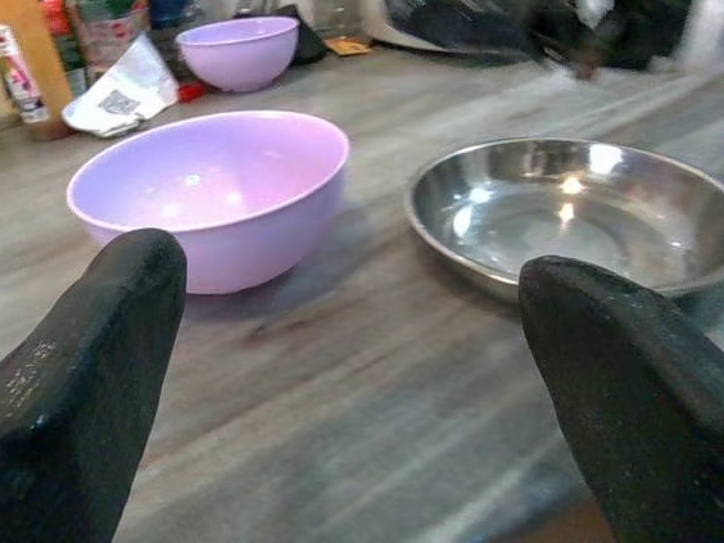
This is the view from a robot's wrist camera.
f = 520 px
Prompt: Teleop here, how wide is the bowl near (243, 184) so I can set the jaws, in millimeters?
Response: 117

